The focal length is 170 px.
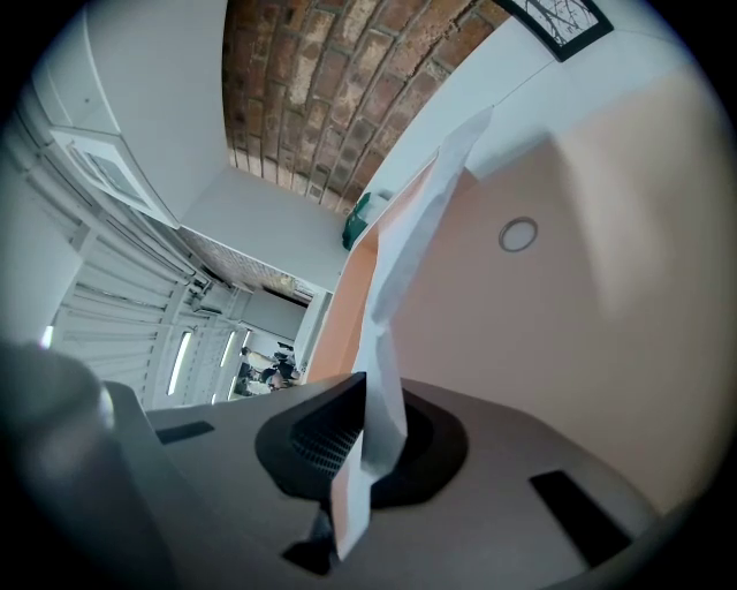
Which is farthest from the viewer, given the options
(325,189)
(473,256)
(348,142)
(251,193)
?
(325,189)

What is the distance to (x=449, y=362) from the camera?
10.9 centimetres

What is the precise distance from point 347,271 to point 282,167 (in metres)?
0.48

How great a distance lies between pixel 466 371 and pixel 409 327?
70 mm

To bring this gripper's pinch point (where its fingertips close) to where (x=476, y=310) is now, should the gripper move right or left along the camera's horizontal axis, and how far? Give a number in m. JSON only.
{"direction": "right", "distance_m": 0.080}

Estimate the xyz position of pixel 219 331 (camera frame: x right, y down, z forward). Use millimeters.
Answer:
(-3707, 1009, 3488)

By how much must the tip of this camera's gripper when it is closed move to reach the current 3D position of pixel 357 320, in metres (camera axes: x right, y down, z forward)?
(-0.010, -0.010, 0.141)

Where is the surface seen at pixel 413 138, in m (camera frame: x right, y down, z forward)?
(0.081, -0.274, 0.252)

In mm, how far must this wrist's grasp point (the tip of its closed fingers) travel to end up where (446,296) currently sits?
95

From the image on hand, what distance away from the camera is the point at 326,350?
0.745 ft

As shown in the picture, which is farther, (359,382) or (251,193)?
(251,193)

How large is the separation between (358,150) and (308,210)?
0.22 meters

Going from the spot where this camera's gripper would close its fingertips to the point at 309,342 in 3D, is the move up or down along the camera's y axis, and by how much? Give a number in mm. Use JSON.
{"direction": "down", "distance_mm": 241}

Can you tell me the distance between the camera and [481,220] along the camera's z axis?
132 millimetres

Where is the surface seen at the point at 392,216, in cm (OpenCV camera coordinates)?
(2.6, -8.4, 18.7)

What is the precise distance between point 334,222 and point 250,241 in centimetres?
24.3

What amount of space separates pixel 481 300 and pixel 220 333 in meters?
5.20

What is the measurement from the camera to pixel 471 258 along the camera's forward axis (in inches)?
5.05

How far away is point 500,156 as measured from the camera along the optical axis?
0.426 ft

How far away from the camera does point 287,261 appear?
422 mm

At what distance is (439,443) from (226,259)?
229.0cm

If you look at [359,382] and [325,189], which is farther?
[325,189]

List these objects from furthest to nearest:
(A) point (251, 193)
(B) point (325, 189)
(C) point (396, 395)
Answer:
(B) point (325, 189), (A) point (251, 193), (C) point (396, 395)

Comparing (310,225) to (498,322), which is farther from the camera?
(310,225)

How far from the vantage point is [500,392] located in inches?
2.86

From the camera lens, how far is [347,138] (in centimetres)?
34.7

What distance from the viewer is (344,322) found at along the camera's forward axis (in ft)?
0.80
